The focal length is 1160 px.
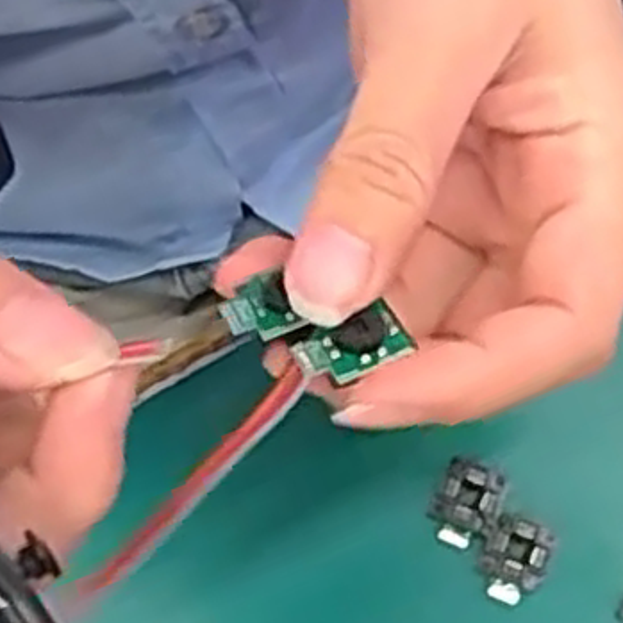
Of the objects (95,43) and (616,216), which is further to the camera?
(95,43)

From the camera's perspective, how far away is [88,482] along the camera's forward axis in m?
0.177

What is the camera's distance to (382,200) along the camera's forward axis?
19.1 centimetres

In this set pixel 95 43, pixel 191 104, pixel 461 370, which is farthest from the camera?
pixel 191 104

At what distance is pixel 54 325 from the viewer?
0.177 meters

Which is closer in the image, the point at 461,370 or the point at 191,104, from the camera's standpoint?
the point at 461,370

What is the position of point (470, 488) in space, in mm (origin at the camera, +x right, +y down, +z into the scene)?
(36, 39, 263)

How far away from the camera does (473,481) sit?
0.863 ft

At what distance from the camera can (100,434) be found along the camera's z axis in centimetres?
17.8

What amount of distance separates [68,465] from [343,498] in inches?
4.15

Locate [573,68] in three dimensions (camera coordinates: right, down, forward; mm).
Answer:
(45, -42, 196)

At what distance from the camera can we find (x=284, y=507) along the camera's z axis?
27.2 centimetres

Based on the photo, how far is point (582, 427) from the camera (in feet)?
0.900

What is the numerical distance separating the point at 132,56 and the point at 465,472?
6.74 inches

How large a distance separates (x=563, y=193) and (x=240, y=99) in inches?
9.36

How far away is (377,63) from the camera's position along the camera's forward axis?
195 mm

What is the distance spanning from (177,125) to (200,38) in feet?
0.222

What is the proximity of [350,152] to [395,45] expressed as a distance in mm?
20

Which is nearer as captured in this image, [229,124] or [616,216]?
[616,216]

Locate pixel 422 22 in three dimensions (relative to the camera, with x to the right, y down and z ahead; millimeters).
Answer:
(19, -49, 194)

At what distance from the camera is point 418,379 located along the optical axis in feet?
0.594

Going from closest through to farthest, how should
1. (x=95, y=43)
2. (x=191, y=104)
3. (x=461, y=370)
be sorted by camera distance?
(x=461, y=370) < (x=95, y=43) < (x=191, y=104)

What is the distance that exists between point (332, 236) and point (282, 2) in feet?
0.599
